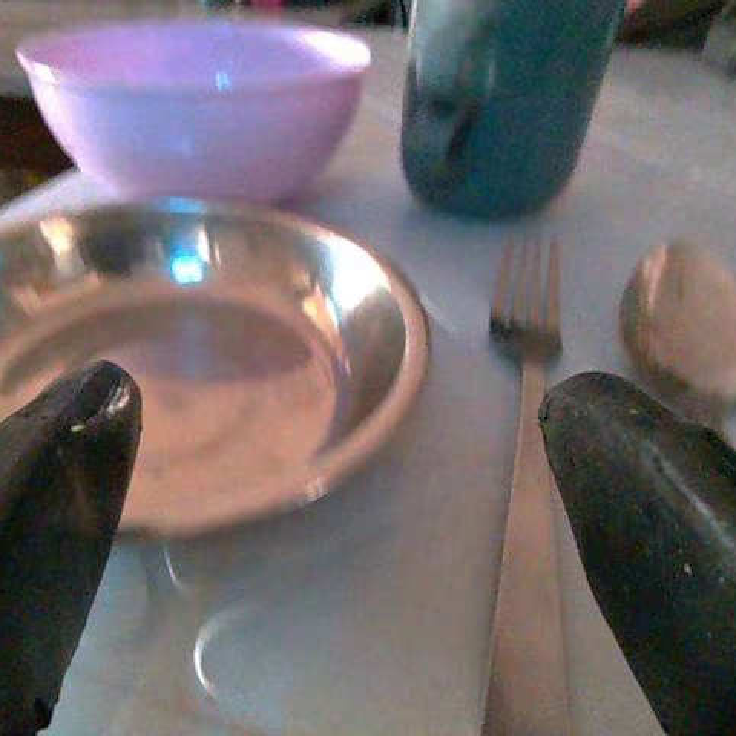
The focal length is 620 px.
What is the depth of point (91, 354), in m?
0.192
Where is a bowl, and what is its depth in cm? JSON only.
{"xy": [175, 134], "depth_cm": 21.3}
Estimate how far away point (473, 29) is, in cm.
22.2
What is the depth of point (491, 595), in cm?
12.7
